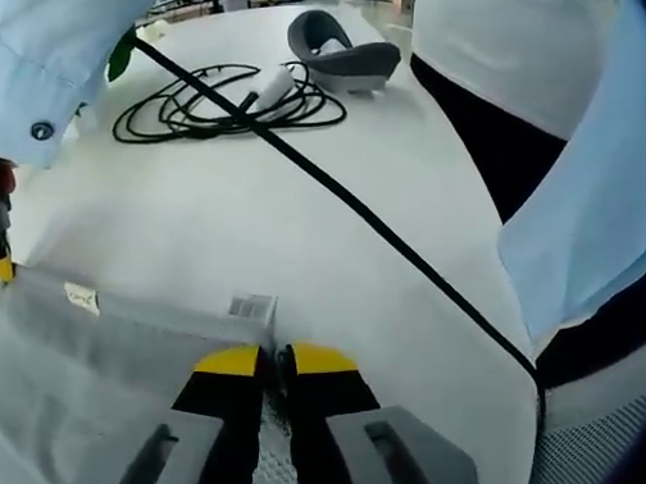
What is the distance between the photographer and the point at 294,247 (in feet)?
0.616

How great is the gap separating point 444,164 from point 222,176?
0.705 ft

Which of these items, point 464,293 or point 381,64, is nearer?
point 464,293

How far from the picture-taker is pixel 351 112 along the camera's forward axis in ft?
0.958

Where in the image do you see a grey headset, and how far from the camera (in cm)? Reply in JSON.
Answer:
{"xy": [340, 51], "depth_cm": 24.9}

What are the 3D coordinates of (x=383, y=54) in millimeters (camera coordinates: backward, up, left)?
(-253, 211, -77)

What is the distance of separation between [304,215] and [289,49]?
0.428 meters

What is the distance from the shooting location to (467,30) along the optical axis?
212 millimetres

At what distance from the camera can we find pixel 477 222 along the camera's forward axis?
20.9 centimetres

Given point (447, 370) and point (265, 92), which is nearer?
point (447, 370)

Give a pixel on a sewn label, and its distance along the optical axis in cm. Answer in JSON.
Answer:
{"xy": [251, 309], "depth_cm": 14.9}

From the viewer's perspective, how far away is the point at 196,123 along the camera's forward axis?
0.898 feet

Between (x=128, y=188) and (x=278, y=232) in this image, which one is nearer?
(x=278, y=232)

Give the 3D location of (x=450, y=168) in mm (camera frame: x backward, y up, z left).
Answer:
(-246, 71, -130)

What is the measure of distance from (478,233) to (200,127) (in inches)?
11.37

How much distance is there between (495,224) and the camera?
0.209m

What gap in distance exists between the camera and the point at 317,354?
101 mm

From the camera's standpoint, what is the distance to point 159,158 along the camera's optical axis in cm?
24.1

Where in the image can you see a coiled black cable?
(239, 119)

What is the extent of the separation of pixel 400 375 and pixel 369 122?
253mm
